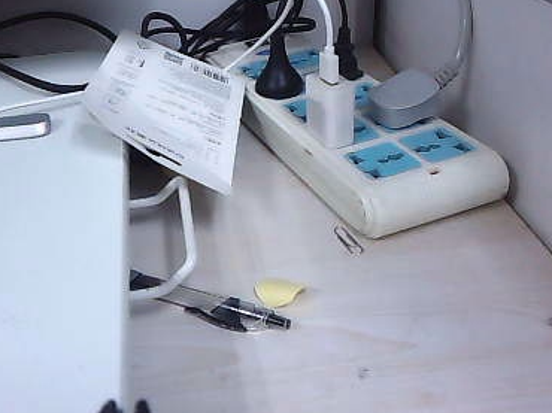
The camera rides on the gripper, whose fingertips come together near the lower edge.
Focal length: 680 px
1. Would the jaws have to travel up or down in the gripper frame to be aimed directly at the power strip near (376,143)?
Down.
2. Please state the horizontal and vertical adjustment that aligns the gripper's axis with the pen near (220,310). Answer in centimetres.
2.0 cm to the right / 17.9 cm down.
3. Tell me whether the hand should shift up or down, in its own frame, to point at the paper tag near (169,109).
Down.
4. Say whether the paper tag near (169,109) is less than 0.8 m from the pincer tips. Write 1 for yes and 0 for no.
1
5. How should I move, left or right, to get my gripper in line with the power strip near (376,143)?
Right.
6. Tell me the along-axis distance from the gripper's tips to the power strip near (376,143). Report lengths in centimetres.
Approx. 30.8 cm.
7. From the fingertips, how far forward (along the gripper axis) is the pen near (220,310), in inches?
Approx. 7.8 in.
